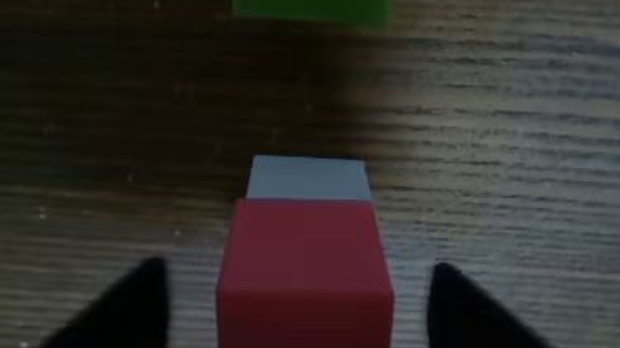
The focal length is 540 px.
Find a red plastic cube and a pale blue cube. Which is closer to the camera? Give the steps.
Red plastic cube: at (304, 302), depth ≈ 7.7 cm
Pale blue cube: at (309, 180), depth ≈ 11.4 cm
Comparison: 7.7 < 11.4
Closer: red plastic cube
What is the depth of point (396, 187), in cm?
12.7
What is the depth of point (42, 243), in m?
0.133
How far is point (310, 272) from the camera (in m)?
0.081
